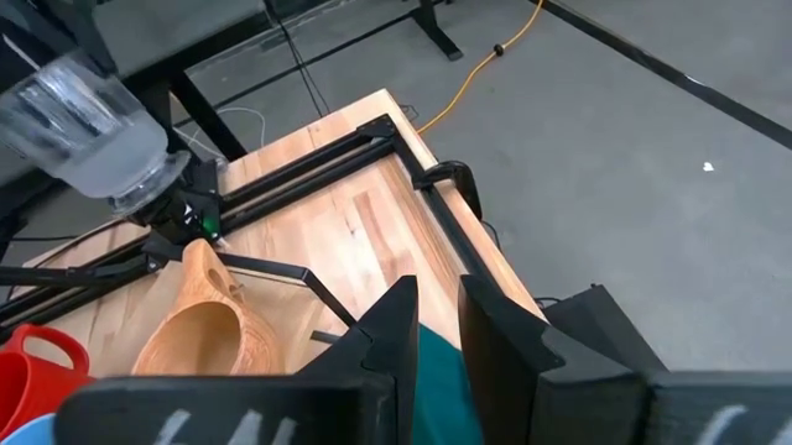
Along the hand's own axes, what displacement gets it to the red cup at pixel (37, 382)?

left by 0.261 metres, down by 0.142 metres and forward by 0.120 metres

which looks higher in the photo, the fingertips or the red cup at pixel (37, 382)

the fingertips

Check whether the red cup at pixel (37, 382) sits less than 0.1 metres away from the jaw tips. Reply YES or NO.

NO

